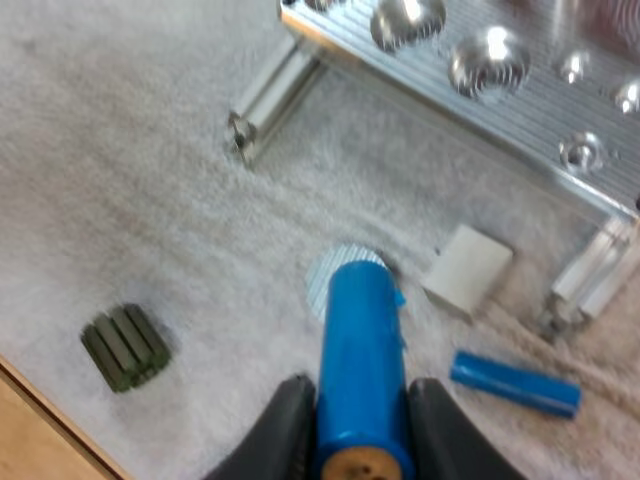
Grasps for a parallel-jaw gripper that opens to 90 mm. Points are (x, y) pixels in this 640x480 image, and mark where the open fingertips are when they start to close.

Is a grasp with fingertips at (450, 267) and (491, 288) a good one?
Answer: No

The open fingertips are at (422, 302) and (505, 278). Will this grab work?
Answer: No

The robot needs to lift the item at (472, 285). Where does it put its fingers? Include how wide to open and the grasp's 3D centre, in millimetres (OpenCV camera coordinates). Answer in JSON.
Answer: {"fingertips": [[430, 254], [514, 302]], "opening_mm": 53, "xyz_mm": [79, 15, 337]}

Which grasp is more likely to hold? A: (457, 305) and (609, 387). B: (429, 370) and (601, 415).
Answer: B

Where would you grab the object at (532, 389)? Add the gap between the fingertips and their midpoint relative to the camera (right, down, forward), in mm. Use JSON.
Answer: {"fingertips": [[503, 421], [522, 347]], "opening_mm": 40, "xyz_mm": [99, 71, 326]}

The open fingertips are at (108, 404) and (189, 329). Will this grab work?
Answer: Yes

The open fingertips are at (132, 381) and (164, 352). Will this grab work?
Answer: No

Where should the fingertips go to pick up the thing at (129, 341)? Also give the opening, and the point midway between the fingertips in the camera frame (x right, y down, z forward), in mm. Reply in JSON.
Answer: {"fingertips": [[109, 393], [162, 295]], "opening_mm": 70, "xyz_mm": [-123, 60, 393]}

